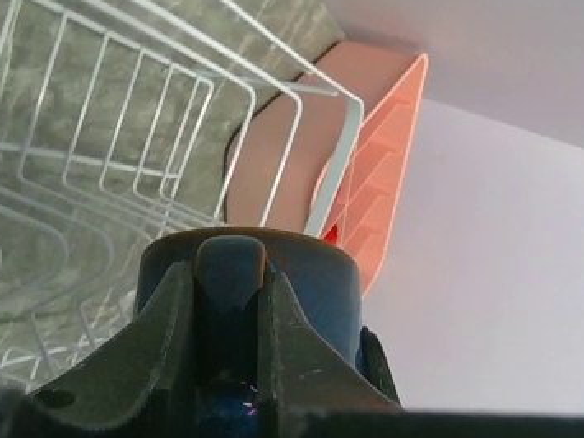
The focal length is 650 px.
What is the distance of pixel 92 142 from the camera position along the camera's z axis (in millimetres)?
353

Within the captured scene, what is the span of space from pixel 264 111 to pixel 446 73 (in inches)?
9.12

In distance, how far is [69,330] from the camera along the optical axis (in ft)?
1.31

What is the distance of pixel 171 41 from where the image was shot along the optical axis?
374 mm

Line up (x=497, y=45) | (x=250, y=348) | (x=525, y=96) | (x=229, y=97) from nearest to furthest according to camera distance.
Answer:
(x=250, y=348) < (x=229, y=97) < (x=497, y=45) < (x=525, y=96)

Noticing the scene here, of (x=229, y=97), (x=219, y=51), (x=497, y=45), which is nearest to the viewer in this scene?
(x=219, y=51)

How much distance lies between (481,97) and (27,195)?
524 millimetres

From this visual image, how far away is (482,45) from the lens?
53.4 cm

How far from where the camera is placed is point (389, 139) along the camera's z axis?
26.26 inches

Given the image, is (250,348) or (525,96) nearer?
(250,348)

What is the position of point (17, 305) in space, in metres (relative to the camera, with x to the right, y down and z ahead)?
(-0.151, 0.047, 0.346)

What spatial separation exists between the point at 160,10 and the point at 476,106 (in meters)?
0.48

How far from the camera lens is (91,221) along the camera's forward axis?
0.38 m

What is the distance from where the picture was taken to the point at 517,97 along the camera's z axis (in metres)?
0.65

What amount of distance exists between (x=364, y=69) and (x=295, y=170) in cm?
15.0

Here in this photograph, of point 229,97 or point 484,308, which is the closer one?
point 229,97

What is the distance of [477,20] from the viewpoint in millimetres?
483

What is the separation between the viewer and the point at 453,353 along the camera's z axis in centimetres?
77.1

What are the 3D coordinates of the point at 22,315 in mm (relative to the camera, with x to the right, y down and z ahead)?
(-150, 53, 351)

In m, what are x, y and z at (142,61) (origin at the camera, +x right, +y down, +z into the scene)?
(-0.086, -0.090, 0.364)

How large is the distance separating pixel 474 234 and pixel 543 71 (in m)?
0.27

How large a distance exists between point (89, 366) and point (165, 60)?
31.8 cm

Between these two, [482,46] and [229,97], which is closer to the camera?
[229,97]
